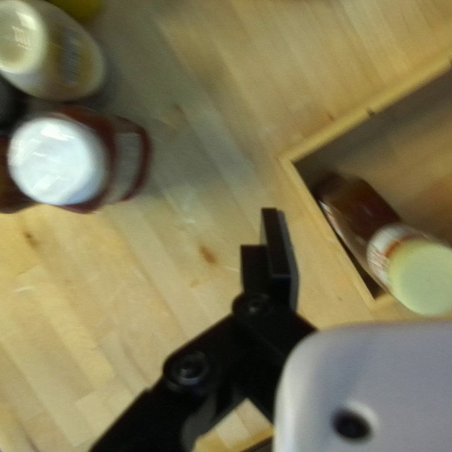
the cream-lidded jar seen at (38, 47) distance from lens: 10.5 inches
Euclidean distance the white cap seen at (60, 163) to the cream-lidded jar seen at (38, 47): 2.8 inches
the white cap seen at (60, 163) measured width: 2.3 inches
measured depth of the white cap seen at (60, 163): 10.4 inches
